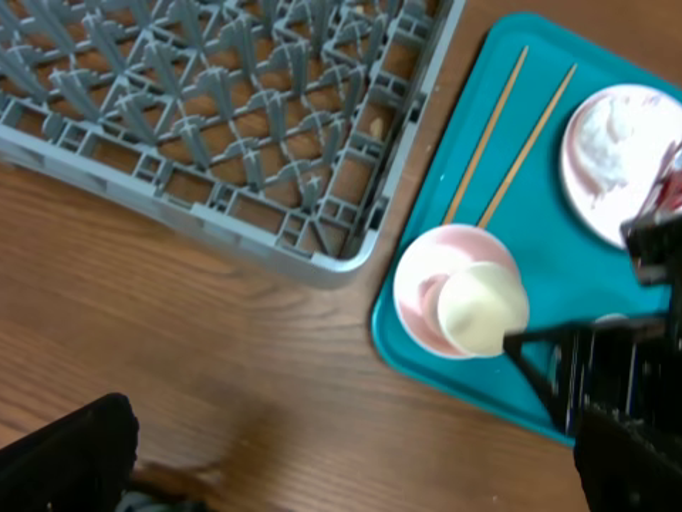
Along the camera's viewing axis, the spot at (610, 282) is 18.8 inches out.
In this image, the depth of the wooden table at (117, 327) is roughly 16.5 inches.
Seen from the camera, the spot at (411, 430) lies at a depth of 17.2 inches.
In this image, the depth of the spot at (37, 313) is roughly 16.2 inches.
